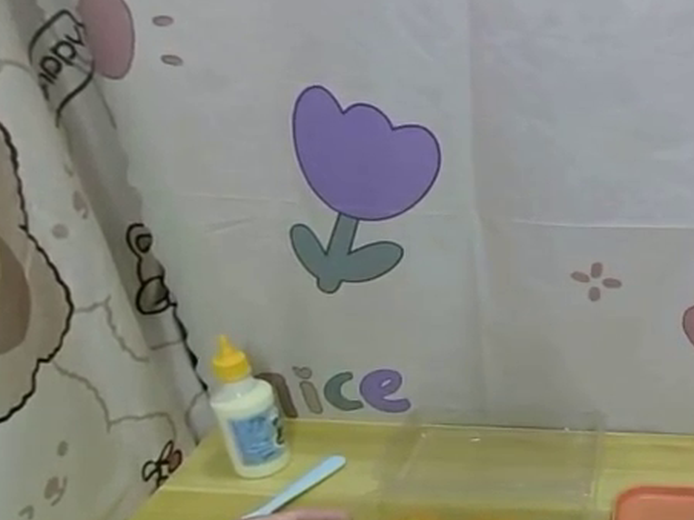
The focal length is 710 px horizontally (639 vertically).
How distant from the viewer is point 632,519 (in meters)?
0.613

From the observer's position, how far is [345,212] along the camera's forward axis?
0.749 metres

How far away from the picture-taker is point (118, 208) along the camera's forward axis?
819 mm

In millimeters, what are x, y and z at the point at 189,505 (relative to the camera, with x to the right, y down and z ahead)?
(-150, 272, 786)

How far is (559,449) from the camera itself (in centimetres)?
74.1

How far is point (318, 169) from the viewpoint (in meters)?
0.743

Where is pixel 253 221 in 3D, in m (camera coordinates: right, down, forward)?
(-0.086, -0.041, 0.790)

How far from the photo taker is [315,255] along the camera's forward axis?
0.788 m

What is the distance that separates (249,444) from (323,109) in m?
0.377

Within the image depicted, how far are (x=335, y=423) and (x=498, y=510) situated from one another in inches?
10.72

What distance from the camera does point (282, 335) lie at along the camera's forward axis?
0.858 meters

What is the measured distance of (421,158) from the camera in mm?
694

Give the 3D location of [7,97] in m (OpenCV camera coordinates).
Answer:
(-0.239, -0.133, 0.680)

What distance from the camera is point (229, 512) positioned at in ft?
2.534
